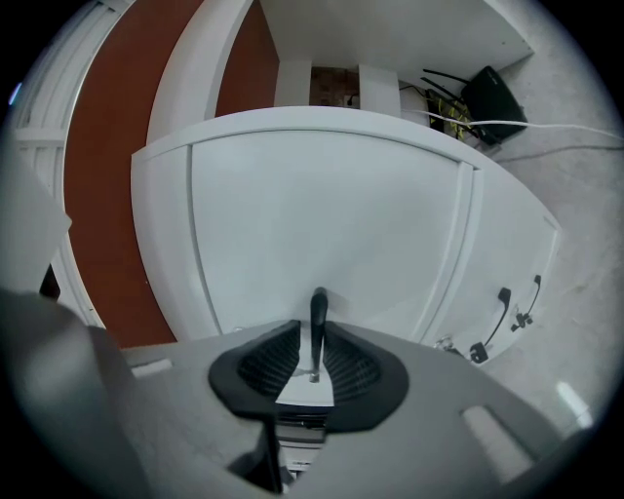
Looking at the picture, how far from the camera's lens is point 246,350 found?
0.194 ft
